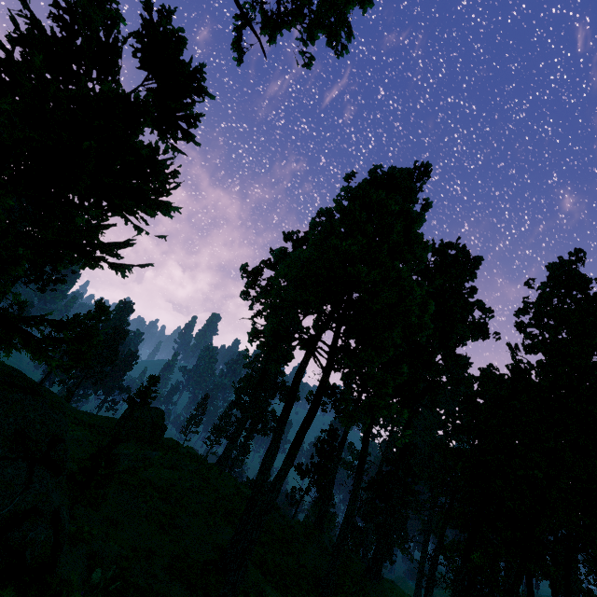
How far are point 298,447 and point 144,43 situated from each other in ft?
54.1

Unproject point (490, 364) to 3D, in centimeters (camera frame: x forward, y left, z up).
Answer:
(4953, -3181, -1091)

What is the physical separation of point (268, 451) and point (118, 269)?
42.5 ft

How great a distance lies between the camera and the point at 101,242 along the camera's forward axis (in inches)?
374

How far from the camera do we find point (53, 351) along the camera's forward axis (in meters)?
7.82

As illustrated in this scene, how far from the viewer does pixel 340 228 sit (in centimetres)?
1575

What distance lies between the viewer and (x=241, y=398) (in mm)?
68188

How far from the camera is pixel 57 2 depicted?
6992 mm

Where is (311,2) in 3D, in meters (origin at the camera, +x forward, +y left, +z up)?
(23.69, -1.00, 23.50)

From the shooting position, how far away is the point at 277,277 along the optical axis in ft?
46.9

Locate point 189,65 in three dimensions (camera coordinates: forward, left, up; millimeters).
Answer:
(9844, 3584, 7675)

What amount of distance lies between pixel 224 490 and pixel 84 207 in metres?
24.0

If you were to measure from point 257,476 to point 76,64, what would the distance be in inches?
733

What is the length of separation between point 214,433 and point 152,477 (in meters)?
65.6

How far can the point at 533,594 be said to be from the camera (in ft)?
72.0

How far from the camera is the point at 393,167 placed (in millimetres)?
26672

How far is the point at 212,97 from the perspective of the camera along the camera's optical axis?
10.4 meters
